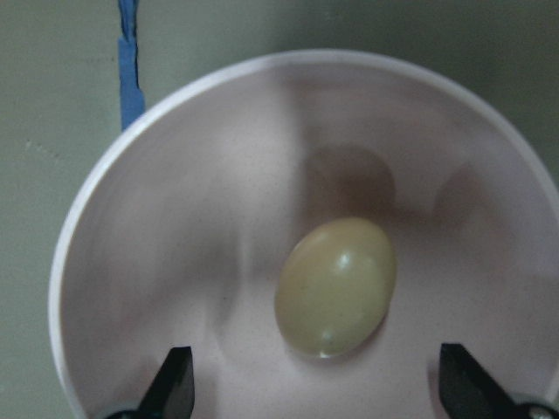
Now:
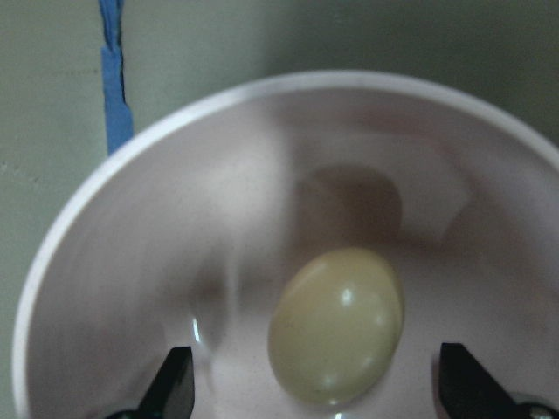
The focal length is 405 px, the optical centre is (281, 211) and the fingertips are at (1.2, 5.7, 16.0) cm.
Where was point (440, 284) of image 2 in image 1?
[427, 254]
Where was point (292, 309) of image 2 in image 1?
[296, 274]
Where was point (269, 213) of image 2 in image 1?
[276, 188]
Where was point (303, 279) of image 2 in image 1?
[306, 247]
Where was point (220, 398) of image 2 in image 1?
[230, 358]
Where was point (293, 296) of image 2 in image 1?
[297, 262]
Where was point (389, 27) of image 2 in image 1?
[376, 24]
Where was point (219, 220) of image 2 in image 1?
[229, 194]
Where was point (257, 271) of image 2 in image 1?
[263, 243]
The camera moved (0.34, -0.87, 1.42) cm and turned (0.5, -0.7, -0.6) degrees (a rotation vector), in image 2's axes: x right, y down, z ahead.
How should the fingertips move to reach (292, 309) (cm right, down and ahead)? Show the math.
Same point in image 1: (296, 274)
Lens distortion: small
With the camera's turn undone = (296, 274) rotated by (-0.5, 0.7, 0.6) degrees = (300, 278)
Shift in y = 278 - 309 = -31 px
Pixels from centre = 278 - 211 = 67 px
Depth = (focal length * move down - pixels from centre * move ahead) / shift = (405 * (-0.87) - 67 * 1.42) / (-31) = (-352.35 - 95.14) / (-31) = -447.49 / (-31) = 14.4 cm
Right of the camera = (x - centre x) * depth / focal length = (292 - 281) * 14.4 / 405 = 0.4 cm
Down from the camera = (y - centre y) * depth / focal length = (309 - 211) * 14.4 / 405 = 3.5 cm
Offset = (right, down, depth) - fingertips = (0.4, 3.5, 14.4) - (1.2, 5.7, 16.0) = (-0.8, -2.2, -1.6) cm
Is that point where the fingertips would close? no
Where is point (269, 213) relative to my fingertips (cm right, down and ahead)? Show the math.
Same point in image 1: (276, 188)
Lens distortion: small
With the camera's turn undone = (276, 188) rotated by (-0.5, 0.7, 0.6) degrees = (281, 192)
Shift in y = 192 - 213 = -21 px
Pixels from centre = 192 - 211 = -19 px
Depth = (focal length * move down - pixels from centre * move ahead) / shift = (405 * (-0.87) - (-19) * 1.42) / (-21) = (-352.35 - (-26.98)) / (-21) = -325.37 / (-21) = 15.5 cm
Right of the camera = (x - centre x) * depth / focal length = (269 - 281) * 15.5 / 405 = -0.5 cm
Down from the camera = (y - centre y) * depth / focal length = (213 - 211) * 15.5 / 405 = 0.1 cm
Offset = (right, down, depth) - fingertips = (-0.5, 0.1, 15.5) - (1.2, 5.7, 16.0) = (-1.7, -5.6, -0.5) cm
Is that point where the fingertips would close? no
